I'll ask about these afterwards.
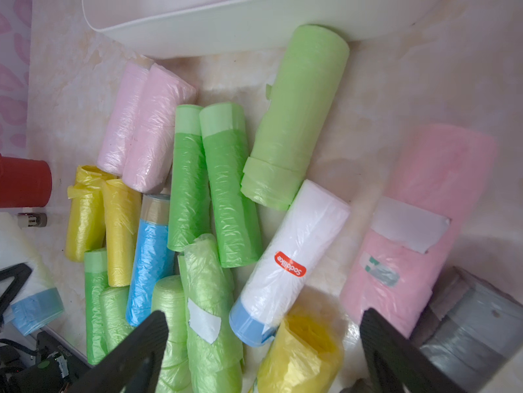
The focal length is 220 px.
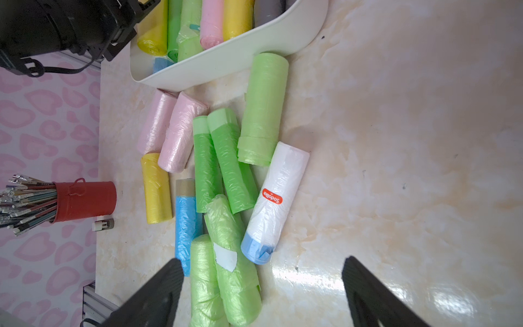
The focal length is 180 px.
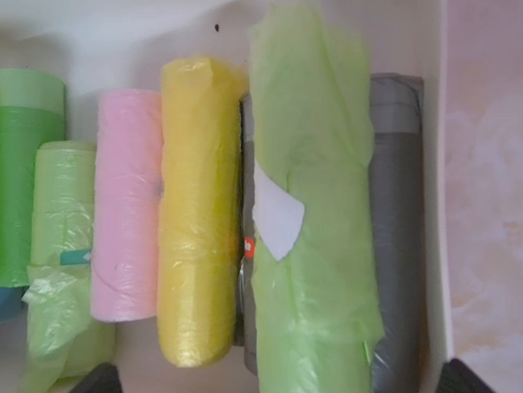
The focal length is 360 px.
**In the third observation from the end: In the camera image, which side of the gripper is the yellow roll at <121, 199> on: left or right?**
left

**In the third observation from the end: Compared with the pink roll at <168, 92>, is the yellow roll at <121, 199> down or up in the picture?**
down

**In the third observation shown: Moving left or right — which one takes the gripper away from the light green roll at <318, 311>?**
left

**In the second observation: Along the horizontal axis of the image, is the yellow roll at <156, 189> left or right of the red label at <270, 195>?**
left

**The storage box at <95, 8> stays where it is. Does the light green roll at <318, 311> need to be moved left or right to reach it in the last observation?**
left

